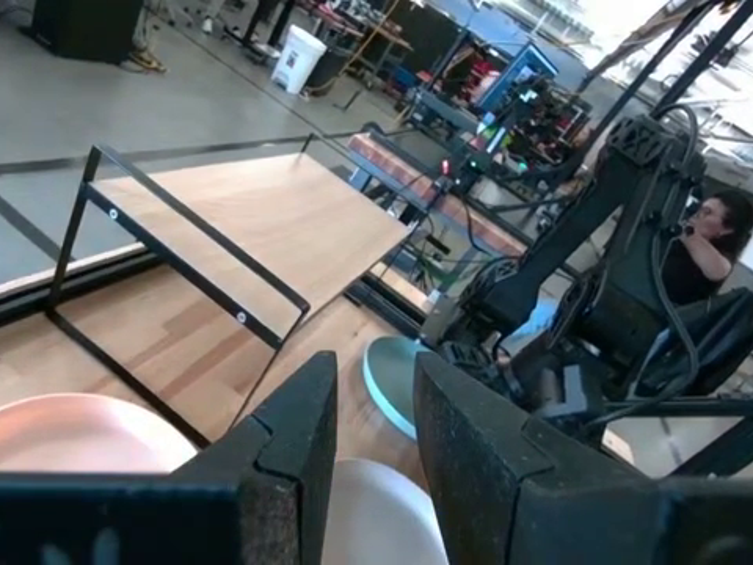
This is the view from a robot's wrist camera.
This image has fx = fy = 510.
(1) Which way is the pale pink plate at [55, 432] from the gripper, left or right? Use a full sentence.
Solution: The lateral correction needed for the pale pink plate at [55, 432] is to the left.
(2) What is the remaining forward travel for the fingers to reach the pale pink plate at [55, 432]? A rough figure will do. Use a full sentence.
Solution: Ignoring sideways offset, the pale pink plate at [55, 432] is ahead of the fingertips along the gripper's pointing direction by 223 mm.
(3) As the gripper's camera sees it, which way, up or down, to aim at the pale pink plate at [55, 432]? Use a full sentence.
Solution: In the wrist camera image, pointing straight at the pale pink plate at [55, 432] requires the gripper to move down.
